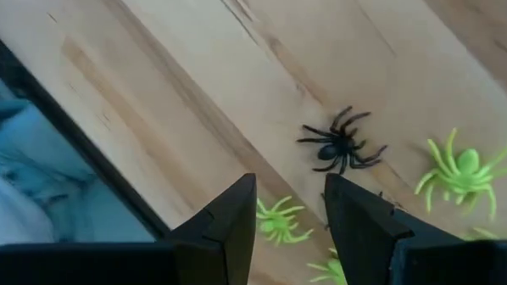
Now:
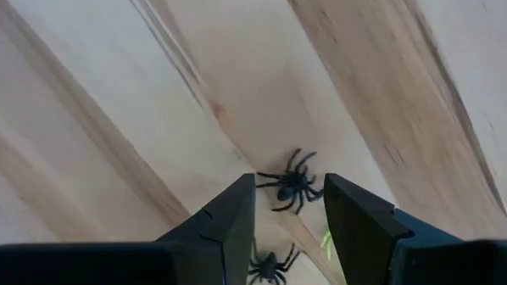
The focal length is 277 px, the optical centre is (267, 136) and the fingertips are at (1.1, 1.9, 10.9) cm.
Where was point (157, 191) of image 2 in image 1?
[227, 129]
